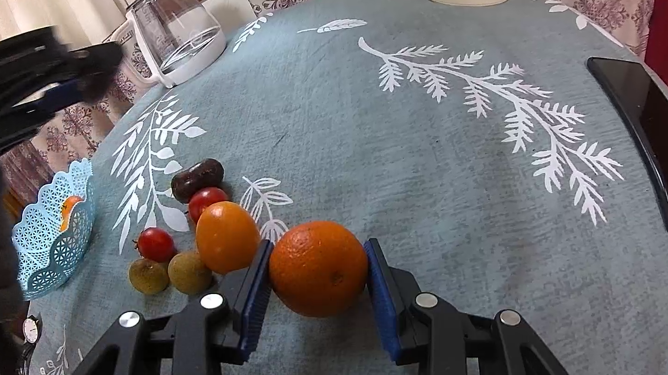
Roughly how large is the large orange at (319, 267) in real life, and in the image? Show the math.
Physical size ≈ 3.7 cm
Edges: (284, 303), (353, 234)
Size in the image = √((353 - 284)² + (303 - 234)²) = 98 px
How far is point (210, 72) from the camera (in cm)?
40.4
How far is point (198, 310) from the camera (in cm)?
6.9
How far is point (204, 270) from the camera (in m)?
0.15
